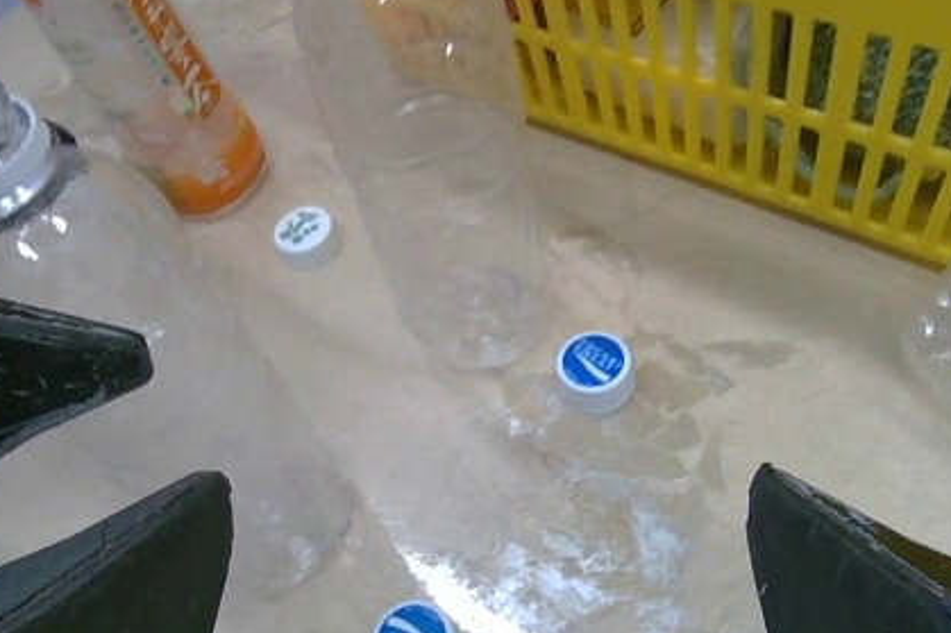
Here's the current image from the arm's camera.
1. If I want to set a napkin beside the bottle cap at (305, 234) on the side facing the small white cap at (593, 368), which side of the bottle cap at (305, 234) is that in the image, right or left?
right
2. Suppose the picture is shown in a mirror. Does the bottle cap at (305, 234) then appear on the right?
yes
